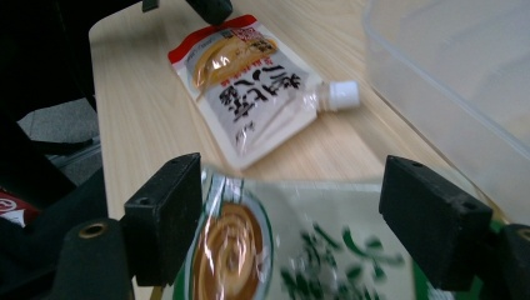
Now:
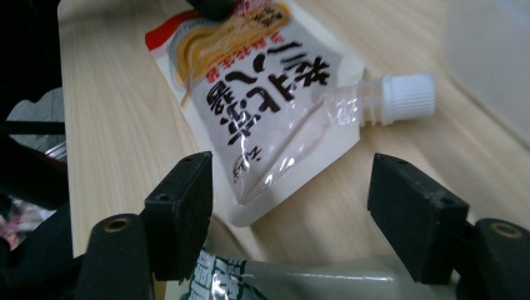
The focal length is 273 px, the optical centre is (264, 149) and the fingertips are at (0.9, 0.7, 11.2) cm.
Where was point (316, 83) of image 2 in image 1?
[292, 87]
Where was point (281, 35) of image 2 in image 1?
[271, 60]
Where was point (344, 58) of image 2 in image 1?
[310, 75]
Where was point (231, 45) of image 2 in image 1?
[240, 66]
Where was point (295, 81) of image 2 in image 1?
[278, 86]
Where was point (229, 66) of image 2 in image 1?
[237, 78]
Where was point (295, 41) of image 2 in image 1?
[280, 65]
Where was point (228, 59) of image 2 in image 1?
[237, 74]
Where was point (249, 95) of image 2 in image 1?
[248, 92]
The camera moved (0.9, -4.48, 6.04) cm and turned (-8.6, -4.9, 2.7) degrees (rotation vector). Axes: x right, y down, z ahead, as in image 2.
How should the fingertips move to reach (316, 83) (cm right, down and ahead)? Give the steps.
Same point in image 1: (292, 87)
Lens distortion: small
With the camera's turn undone = (292, 87) rotated by (8.6, 4.9, -2.7) degrees = (314, 39)
Disparity in y = 39 - 83 = -44 px
Pixels from centre = 39 - 149 = -110 px
Depth = (focal length * move down - pixels from centre * move ahead) / disparity = (273 * (-4.48) - (-110) * 6.04) / (-44) = (-1223.04 - (-664.4)) / (-44) = -558.64 / (-44) = 12.7 cm
Right of the camera = (x - centre x) * depth / focal length = (316 - 264) * 12.7 / 273 = 2.4 cm
Down from the camera = (y - centre y) * depth / focal length = (83 - 149) * 12.7 / 273 = -3.1 cm
Offset = (right, down, depth) - fingertips = (2.4, -3.1, 12.7) - (0.9, 0.7, 11.2) = (1.5, -3.8, 1.5) cm
If I closed now, would that point be between the fingertips? no
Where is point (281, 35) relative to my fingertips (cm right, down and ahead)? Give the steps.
Same point in image 1: (271, 60)
Lens distortion: small
With the camera's turn undone = (271, 60) rotated by (8.6, 4.9, -2.7) degrees = (290, 10)
Disparity in y = 10 - 35 = -25 px
Pixels from centre = 10 - 149 = -139 px
Depth = (focal length * move down - pixels from centre * move ahead) / disparity = (273 * (-4.48) - (-139) * 6.04) / (-25) = (-1223.04 - (-839.56)) / (-25) = -383.48 / (-25) = 15.3 cm
Right of the camera = (x - centre x) * depth / focal length = (281 - 264) * 15.3 / 273 = 1.0 cm
Down from the camera = (y - centre y) * depth / focal length = (35 - 149) * 15.3 / 273 = -6.4 cm
Offset = (right, down, depth) - fingertips = (1.0, -6.4, 15.3) - (0.9, 0.7, 11.2) = (0.1, -7.1, 4.1) cm
If I closed now, would that point be between the fingertips? no
